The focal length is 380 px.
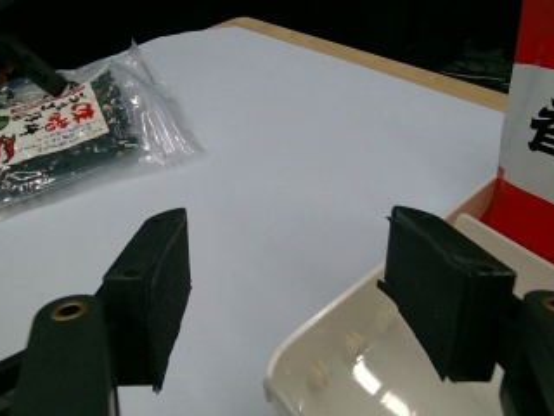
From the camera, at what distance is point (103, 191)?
0.330 meters

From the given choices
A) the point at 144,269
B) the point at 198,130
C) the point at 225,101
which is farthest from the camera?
the point at 225,101

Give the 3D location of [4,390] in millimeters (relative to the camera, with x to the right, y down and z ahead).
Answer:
(-46, 31, 60)

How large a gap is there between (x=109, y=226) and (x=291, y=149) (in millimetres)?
175

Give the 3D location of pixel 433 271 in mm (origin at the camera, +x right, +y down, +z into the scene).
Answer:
(32, 13, 80)

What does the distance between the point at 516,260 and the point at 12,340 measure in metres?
0.292

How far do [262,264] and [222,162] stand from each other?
0.126m

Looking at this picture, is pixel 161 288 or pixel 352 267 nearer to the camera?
pixel 161 288

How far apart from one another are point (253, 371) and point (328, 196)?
15.2cm

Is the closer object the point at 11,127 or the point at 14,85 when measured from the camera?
the point at 11,127

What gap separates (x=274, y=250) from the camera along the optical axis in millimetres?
272

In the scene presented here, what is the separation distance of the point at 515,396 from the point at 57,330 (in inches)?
3.08

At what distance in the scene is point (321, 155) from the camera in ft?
1.154

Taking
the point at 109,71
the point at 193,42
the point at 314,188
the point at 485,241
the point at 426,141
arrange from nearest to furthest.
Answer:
the point at 485,241, the point at 314,188, the point at 426,141, the point at 109,71, the point at 193,42

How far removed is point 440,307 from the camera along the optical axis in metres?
0.078

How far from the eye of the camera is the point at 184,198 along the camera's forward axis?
31.8 cm

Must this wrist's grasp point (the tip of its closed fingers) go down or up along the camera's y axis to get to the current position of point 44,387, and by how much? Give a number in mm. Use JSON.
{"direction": "down", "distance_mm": 17}

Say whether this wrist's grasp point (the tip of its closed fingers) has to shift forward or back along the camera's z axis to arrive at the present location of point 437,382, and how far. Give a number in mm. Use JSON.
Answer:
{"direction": "forward", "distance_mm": 87}

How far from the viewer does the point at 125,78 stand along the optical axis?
0.470m

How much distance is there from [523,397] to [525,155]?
0.175 m

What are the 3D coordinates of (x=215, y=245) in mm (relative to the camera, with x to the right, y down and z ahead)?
(-46, 28, 278)

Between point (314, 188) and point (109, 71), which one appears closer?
point (314, 188)

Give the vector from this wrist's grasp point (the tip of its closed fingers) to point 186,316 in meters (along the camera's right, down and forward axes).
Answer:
(-0.061, 0.062, 0.124)

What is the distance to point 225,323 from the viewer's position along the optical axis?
0.233m

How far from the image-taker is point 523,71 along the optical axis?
0.199m

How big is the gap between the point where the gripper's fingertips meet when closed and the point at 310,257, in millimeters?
158

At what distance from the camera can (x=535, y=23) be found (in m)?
0.186
